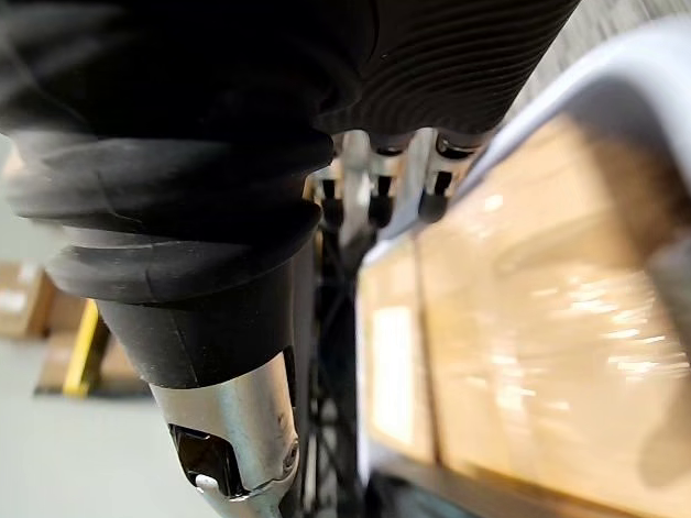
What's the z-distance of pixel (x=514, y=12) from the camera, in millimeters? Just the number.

63

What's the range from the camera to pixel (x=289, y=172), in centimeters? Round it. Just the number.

6

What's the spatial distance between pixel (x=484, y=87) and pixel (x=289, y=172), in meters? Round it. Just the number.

0.06

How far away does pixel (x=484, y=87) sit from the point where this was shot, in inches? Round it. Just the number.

3

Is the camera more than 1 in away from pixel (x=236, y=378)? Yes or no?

yes

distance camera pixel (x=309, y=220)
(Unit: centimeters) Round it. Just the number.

7

